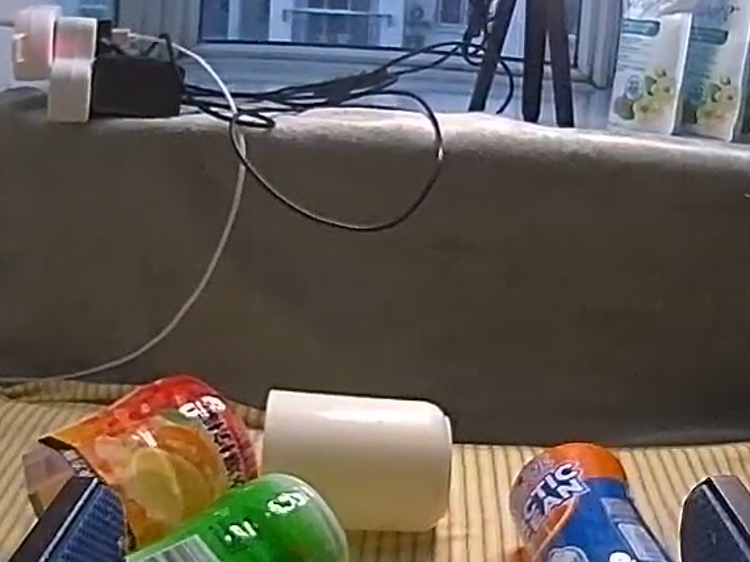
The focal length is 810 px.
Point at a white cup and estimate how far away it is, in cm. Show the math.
Pixel: (371, 457)
Opposite edges: (261, 455), (450, 471)
Span in pixels = √((450 - 261)² + (471 - 455)²) = 190 px
Actual span ≈ 9.5 cm
Depth = focal length · actual span / span in pixels = 810 · 9.5 / 190 = 40.5 cm
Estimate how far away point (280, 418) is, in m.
0.397
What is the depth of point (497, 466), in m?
0.493
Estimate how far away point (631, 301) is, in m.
0.556
